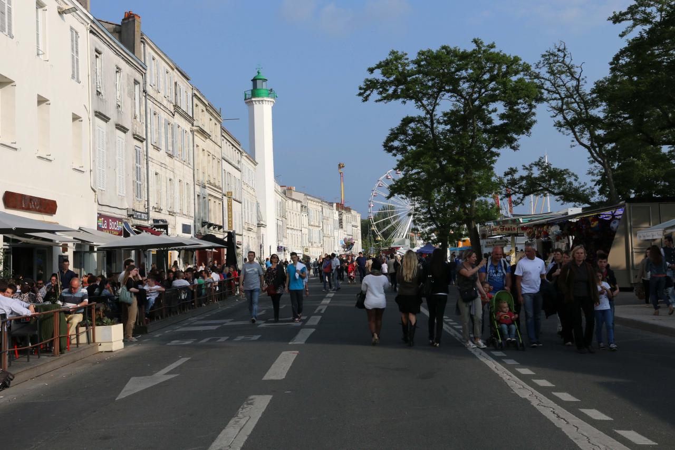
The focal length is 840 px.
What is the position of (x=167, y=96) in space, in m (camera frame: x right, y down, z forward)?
(-9.23, -7.00, 45.91)

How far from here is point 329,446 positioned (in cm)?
643

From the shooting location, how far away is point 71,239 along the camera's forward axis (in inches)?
873

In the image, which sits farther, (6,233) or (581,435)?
(6,233)

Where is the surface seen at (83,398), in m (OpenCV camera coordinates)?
(-2.90, 1.97, 9.62)

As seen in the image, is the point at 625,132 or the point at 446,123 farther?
the point at 446,123

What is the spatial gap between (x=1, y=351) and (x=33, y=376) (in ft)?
2.01

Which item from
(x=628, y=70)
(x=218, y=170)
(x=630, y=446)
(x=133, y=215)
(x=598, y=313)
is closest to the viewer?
(x=630, y=446)

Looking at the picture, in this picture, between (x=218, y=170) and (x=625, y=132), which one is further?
(x=218, y=170)

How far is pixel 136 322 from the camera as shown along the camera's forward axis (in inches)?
771

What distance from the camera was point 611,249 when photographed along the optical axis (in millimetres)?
29891

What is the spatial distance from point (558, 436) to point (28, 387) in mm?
7238

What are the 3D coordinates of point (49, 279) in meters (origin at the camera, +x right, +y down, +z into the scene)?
(-9.14, 1.72, 26.75)

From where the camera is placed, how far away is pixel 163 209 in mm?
43469

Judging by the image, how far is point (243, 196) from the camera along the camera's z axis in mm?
73812

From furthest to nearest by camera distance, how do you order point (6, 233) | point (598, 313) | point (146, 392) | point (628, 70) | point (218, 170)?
point (218, 170) → point (628, 70) → point (6, 233) → point (598, 313) → point (146, 392)

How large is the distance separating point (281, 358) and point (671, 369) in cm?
537

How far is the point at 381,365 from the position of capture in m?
11.6

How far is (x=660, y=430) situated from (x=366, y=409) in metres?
2.64

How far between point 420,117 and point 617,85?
1094 cm

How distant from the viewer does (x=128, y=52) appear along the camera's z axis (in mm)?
36000

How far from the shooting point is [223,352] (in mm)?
13805

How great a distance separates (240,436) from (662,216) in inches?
1005
